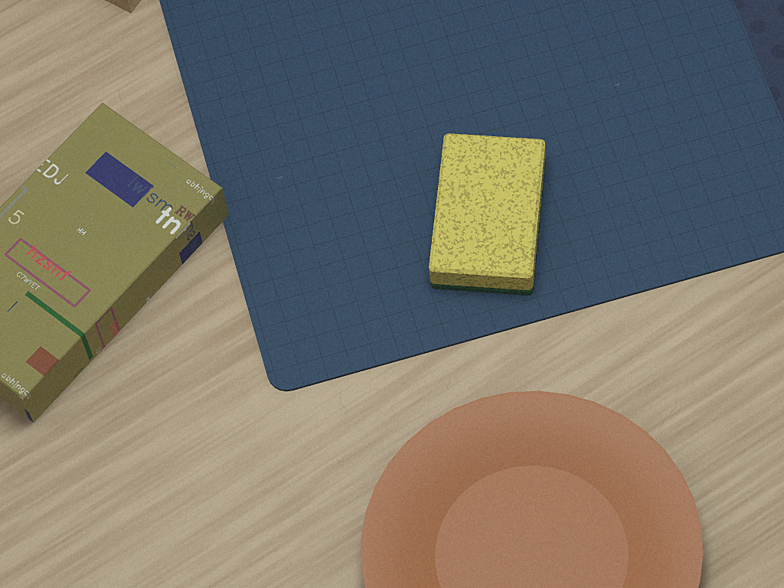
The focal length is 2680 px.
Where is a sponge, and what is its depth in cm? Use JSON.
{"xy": [488, 214], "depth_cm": 162.5}
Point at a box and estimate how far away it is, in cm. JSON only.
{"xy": [91, 250], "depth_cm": 161.9}
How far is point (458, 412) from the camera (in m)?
1.579
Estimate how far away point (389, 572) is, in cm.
154.0
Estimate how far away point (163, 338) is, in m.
1.632
